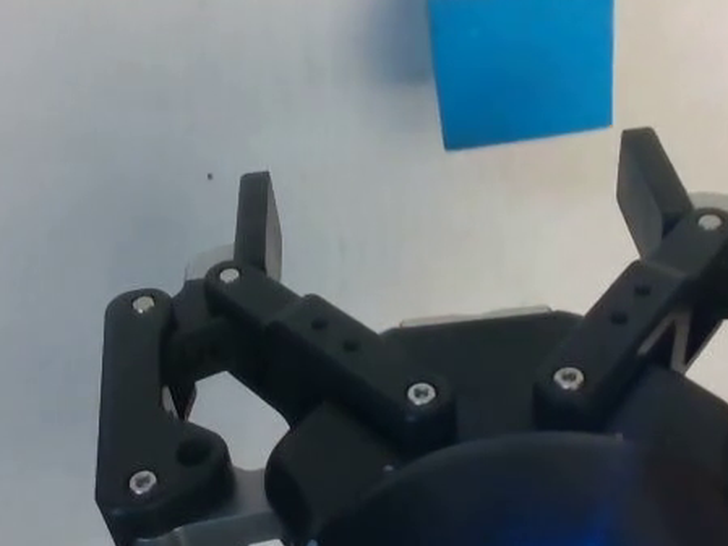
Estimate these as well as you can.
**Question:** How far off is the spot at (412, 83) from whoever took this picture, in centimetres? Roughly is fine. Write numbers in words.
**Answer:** thirty-four centimetres

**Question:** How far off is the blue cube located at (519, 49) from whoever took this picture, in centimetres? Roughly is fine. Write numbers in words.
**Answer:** twenty-eight centimetres

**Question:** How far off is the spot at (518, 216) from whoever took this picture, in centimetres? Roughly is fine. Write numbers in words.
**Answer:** thirty-eight centimetres

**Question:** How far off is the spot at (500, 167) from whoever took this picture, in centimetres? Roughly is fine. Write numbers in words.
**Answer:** thirty-seven centimetres

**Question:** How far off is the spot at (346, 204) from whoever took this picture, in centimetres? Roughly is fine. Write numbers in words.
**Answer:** thirty-seven centimetres

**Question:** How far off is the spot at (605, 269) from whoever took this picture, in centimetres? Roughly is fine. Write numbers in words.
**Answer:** thirty-nine centimetres

